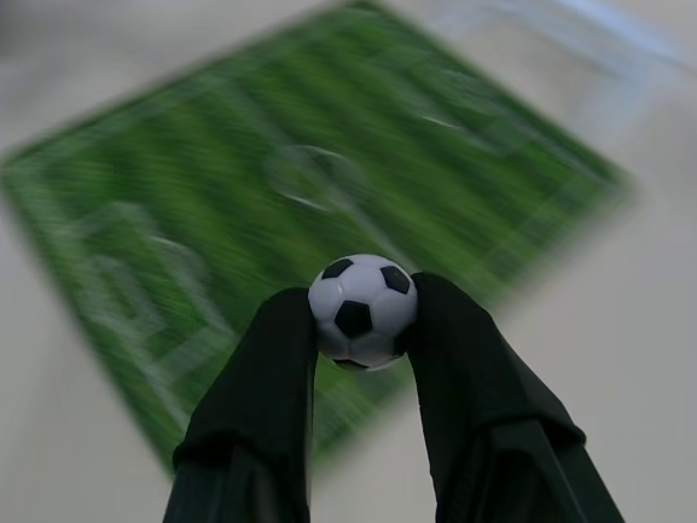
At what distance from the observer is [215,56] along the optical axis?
0.267 m

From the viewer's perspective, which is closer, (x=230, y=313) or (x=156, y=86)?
(x=230, y=313)

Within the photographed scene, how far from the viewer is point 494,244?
20.1 centimetres

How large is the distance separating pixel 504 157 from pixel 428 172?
0.038 metres

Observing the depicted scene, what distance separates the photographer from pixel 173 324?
0.177 meters

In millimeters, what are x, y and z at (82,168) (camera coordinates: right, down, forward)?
(-123, -43, 217)

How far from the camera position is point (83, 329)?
176 mm

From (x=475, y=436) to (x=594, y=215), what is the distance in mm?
180

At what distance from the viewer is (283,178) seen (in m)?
0.219

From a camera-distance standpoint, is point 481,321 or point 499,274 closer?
point 481,321

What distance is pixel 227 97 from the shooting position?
0.248 meters

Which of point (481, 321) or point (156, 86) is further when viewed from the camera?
point (156, 86)

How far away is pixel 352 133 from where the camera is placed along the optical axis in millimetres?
234

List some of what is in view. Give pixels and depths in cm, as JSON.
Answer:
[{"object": "soccer ball", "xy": [361, 312], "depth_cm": 8.6}]

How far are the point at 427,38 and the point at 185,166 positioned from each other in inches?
6.20

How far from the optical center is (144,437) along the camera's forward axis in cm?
15.5

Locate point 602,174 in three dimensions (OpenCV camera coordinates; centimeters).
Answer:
(11.7, -4.0, 22.2)

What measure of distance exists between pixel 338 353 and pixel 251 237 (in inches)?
4.76
